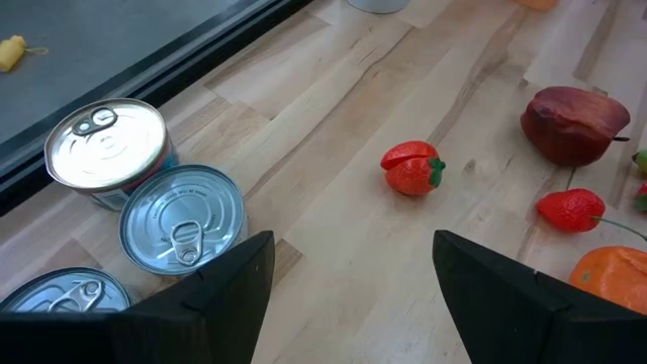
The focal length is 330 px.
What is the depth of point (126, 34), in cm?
159.1
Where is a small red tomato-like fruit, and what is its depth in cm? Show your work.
Position in the image: (414, 148)
Edge pixels: (381, 159), (433, 146)
Apparent size = √((433 − 381)² + (159 − 146)²) = 54 px
True size ≈ 4.3 cm
Distance = focal length × true size / apparent size = 330 × 4.3 / 54 = 26.3 cm
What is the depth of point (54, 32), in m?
1.564
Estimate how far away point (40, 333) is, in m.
0.035
